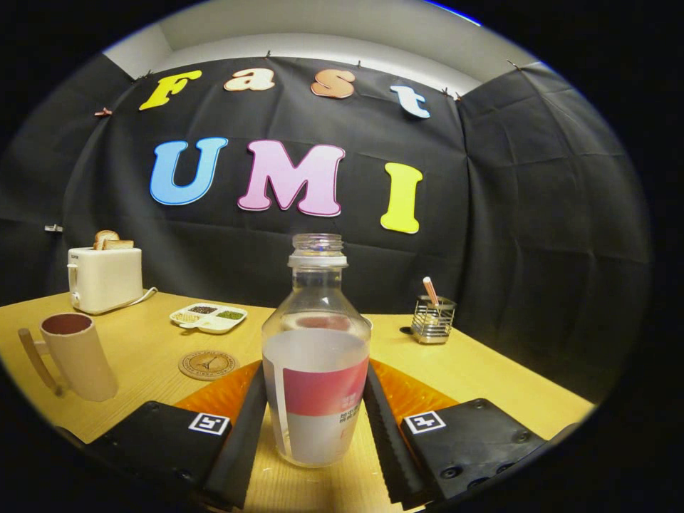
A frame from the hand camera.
Estimate depth: the wooden table seen at (483, 370).
11.7 in
What's the depth of point (449, 279) in this frame?
34.0 in
Distance from point (506, 271) to the wooden table seen at (483, 370)?
21.5 in
Depth of point (443, 363) from the viewer?
13.5 in
